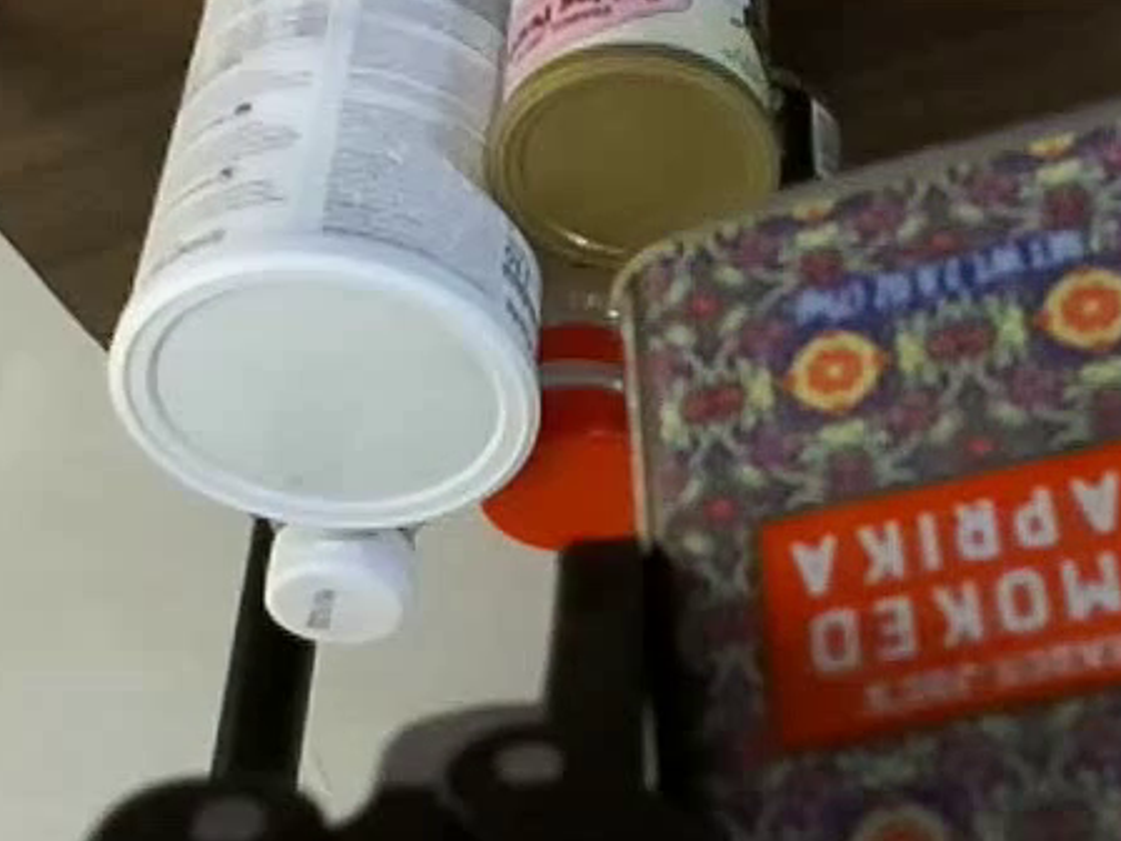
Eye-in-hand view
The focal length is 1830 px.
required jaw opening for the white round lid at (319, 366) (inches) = 4
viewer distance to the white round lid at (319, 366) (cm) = 44
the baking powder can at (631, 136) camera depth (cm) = 44
